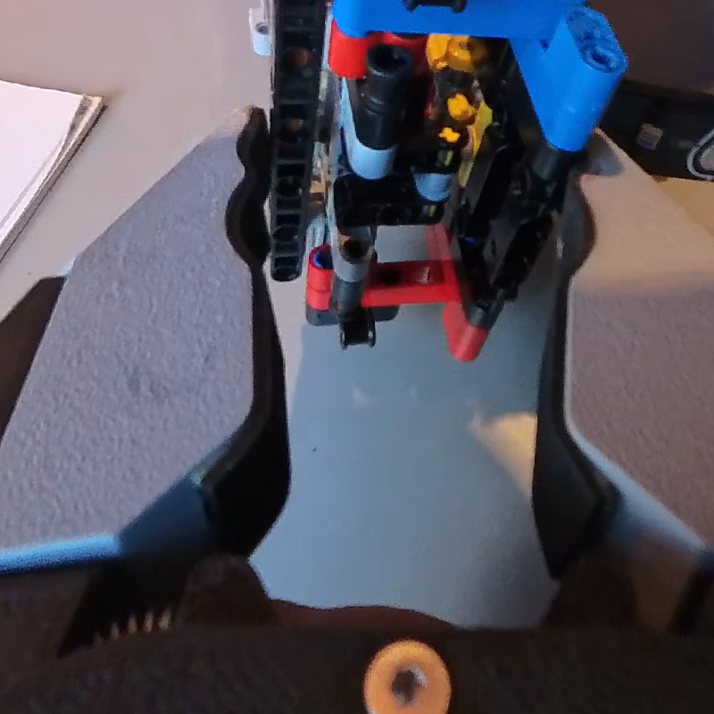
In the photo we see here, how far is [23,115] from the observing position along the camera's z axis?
0.26 meters

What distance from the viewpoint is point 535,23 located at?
0.322 ft

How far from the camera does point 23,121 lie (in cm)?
26.1

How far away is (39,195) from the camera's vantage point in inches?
9.66

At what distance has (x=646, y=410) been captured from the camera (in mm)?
76

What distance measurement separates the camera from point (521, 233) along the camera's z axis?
0.12 meters

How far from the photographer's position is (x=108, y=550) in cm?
7.0

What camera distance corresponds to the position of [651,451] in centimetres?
7.3
